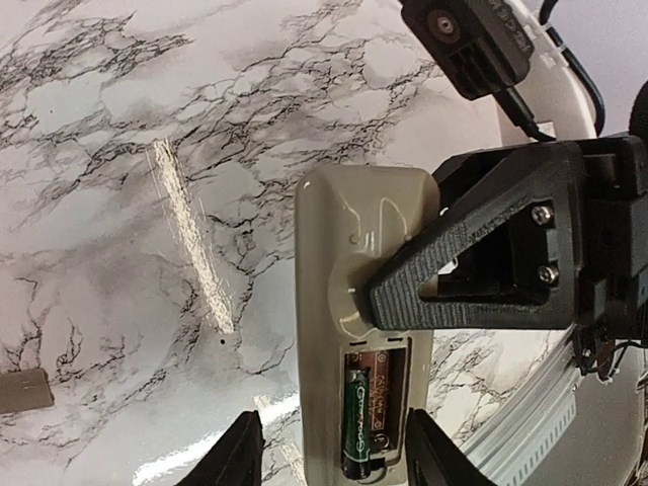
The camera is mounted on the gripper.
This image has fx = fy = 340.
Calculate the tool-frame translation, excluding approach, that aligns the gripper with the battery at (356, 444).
0.8 cm right, 2.0 cm down
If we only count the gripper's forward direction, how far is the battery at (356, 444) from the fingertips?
approximately 0.7 cm
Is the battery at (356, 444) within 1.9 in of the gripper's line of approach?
yes
